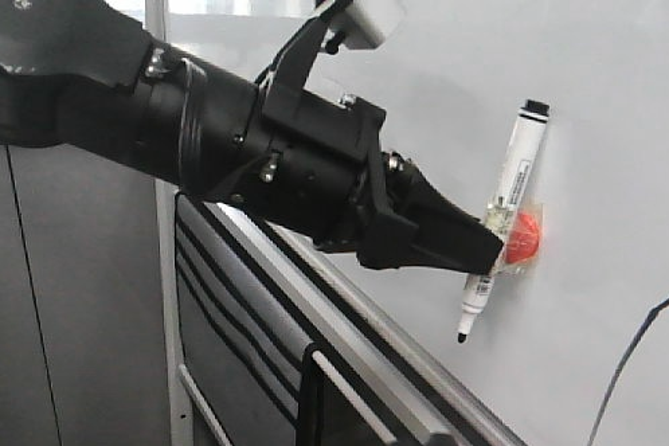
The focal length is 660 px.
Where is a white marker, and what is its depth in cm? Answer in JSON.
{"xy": [531, 124], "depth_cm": 33.7}
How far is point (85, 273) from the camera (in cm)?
95.2
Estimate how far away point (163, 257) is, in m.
0.971
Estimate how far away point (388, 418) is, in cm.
54.0
